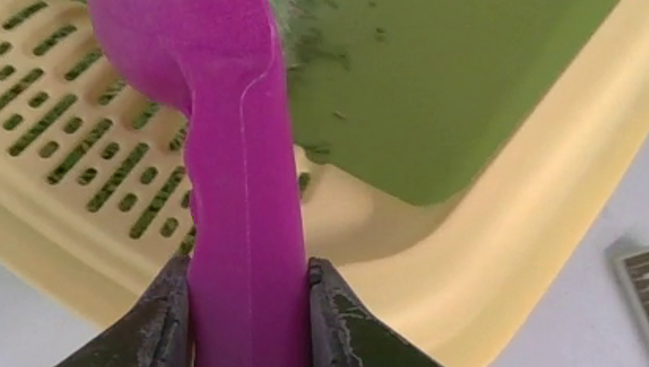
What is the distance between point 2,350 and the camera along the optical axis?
0.233 m

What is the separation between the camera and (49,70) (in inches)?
7.09

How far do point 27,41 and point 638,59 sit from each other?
0.540 feet

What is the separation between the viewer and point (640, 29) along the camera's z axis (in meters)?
0.184

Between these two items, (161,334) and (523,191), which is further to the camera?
(523,191)

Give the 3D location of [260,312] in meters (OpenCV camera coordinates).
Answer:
(-0.011, 0.023, 0.118)

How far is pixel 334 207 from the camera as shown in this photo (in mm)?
183

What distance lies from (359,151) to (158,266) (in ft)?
0.445

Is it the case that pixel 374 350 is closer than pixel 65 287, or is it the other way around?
pixel 374 350

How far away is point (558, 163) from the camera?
7.20 inches

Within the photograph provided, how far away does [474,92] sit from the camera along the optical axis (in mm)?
306

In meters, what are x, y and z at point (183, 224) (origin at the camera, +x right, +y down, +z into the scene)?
(-0.037, 0.011, 0.171)

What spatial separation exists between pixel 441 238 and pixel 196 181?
6.9cm

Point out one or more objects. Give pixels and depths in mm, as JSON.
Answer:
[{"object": "grille", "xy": [14, 98], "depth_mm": 176}, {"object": "pink scoop", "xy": [197, 2], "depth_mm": 153}, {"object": "litter box", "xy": [597, 128], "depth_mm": 186}]

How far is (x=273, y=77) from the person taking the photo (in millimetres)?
148

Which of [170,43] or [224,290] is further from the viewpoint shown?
[170,43]

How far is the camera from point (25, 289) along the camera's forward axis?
24.1cm

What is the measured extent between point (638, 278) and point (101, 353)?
0.259 metres
